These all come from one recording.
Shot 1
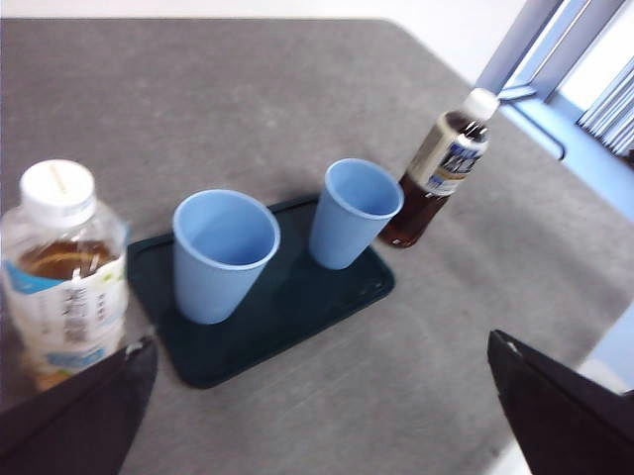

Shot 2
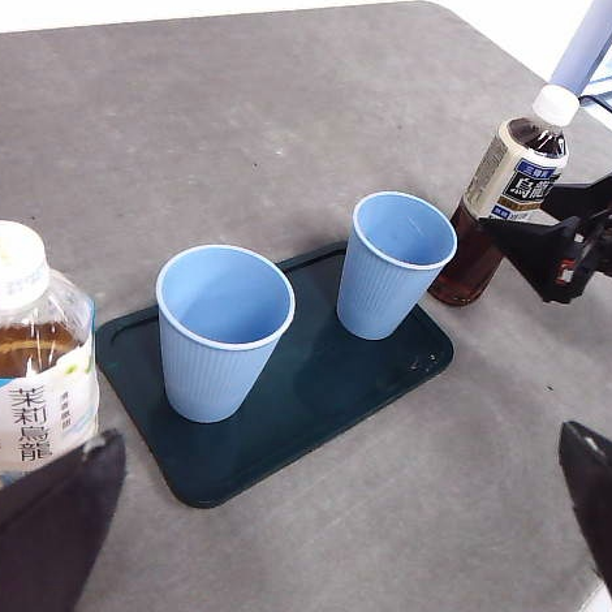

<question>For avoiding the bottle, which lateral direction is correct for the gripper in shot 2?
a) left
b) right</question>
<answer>b)</answer>
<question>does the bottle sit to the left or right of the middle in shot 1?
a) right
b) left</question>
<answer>a)</answer>
